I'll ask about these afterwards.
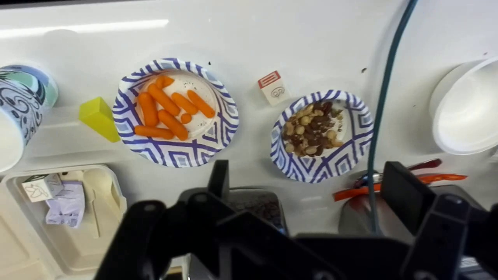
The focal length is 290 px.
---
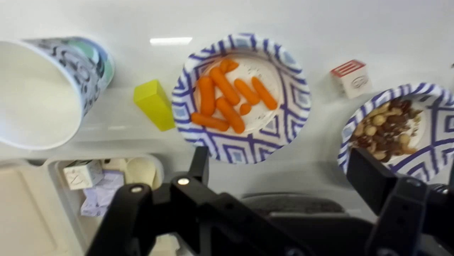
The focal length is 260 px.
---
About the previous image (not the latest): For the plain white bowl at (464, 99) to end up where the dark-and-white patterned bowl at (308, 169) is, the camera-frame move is 235 mm to the left, 107 mm down and 6 mm forward.
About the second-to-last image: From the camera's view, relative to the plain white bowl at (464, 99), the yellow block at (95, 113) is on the left.
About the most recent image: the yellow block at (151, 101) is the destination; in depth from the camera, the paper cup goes farther
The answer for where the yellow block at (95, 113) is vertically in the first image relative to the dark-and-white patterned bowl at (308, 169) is up.
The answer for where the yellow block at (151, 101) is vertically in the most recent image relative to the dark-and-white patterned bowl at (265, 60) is down.
